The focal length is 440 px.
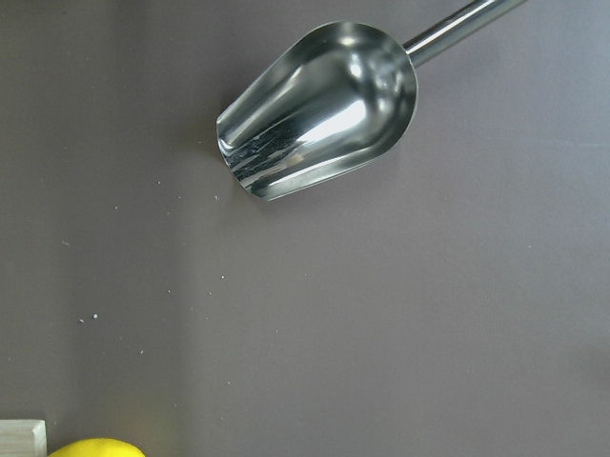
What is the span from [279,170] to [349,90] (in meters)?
0.08

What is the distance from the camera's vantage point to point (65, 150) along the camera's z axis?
0.33 meters

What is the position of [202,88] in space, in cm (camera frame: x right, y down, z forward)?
(-7.8, -10.5, 33.2)

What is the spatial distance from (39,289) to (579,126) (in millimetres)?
446

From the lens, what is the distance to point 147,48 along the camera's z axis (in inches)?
12.83

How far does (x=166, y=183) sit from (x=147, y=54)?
0.10 meters

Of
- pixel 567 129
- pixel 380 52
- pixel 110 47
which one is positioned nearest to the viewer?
pixel 380 52

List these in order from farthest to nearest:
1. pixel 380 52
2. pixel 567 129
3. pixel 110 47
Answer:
pixel 567 129
pixel 110 47
pixel 380 52

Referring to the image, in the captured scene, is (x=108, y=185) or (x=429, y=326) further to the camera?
(x=429, y=326)

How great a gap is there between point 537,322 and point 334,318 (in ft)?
0.57

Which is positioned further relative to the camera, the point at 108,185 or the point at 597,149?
the point at 597,149

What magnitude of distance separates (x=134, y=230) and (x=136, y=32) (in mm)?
147

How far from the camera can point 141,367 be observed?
35.0cm

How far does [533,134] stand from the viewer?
0.35 meters

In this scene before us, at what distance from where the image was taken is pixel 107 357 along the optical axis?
1.137 feet

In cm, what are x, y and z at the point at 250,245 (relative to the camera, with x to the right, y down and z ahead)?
(-4.4, 1.4, 34.7)

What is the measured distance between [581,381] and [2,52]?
532 millimetres

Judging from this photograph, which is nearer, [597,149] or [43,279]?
[43,279]

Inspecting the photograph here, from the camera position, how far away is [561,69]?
13.83 inches

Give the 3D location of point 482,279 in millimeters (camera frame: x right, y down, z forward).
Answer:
(146, 43, 364)

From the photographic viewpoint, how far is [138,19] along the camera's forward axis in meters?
0.32

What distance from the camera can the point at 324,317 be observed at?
357 millimetres

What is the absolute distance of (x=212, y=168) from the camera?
33.8cm
